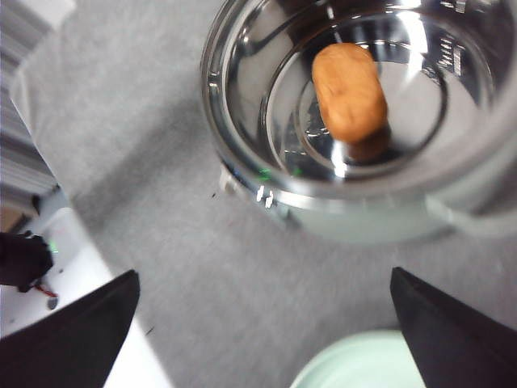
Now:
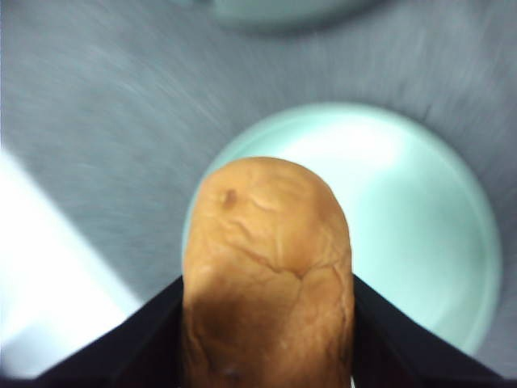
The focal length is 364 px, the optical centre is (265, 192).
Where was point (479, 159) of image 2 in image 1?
out of view
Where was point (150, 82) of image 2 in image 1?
[254, 271]
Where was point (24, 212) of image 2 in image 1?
[142, 367]
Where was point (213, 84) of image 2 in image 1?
[305, 283]
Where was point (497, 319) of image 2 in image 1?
out of view
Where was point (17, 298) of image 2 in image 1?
out of view
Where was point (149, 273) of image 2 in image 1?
out of view
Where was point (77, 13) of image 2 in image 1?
[203, 204]
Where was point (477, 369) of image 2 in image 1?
on the gripper
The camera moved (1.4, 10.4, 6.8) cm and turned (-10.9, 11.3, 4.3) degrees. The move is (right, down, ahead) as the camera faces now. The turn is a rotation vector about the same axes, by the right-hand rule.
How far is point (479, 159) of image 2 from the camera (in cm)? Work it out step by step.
In image 1: out of view, so can't triangulate
Depth by eye: about 24.6 cm
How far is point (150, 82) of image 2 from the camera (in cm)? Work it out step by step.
In image 1: (254, 271)
Lens distortion: small
Without the rotation = (254, 271) rotated by (10.9, -11.3, -4.3) degrees = (185, 205)
Shift in y = 205 - 82 = 123 px
Pixels from centre = 205 - 192 = 13 px
Depth = (focal length * move down - pixels from centre * move ahead) / shift = (364 * 10.4 - 13 * 6.8) / 123 = (3785.6 - 88.4) / 123 = 3697.2 / 123 = 30.1 cm
